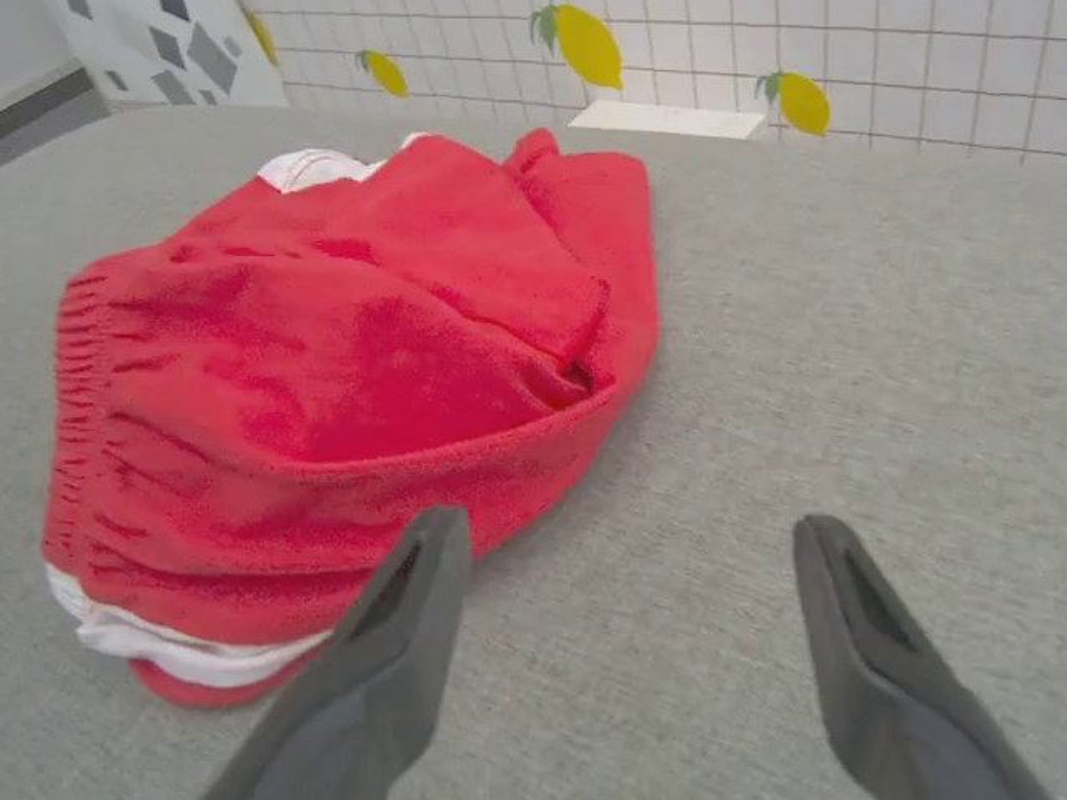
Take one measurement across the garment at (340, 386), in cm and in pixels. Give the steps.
Physical span ~ 21.1 cm
Endpoints: (44, 551), (648, 217)
Apparent span = sqrt((648 - 44)**2 + (551 - 217)**2) = 690 px
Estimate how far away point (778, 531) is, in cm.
20.5
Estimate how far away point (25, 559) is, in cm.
25.1
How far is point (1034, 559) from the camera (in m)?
0.188
